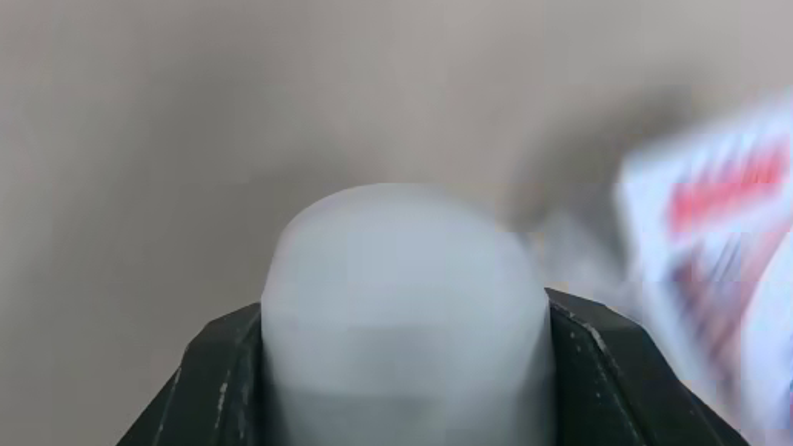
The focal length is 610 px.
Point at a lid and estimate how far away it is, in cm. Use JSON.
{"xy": [401, 397], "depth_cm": 7.3}
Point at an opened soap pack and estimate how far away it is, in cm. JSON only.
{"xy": [763, 240], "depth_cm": 11.6}
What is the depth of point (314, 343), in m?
0.076
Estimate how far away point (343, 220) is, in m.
0.083
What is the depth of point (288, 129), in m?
0.130
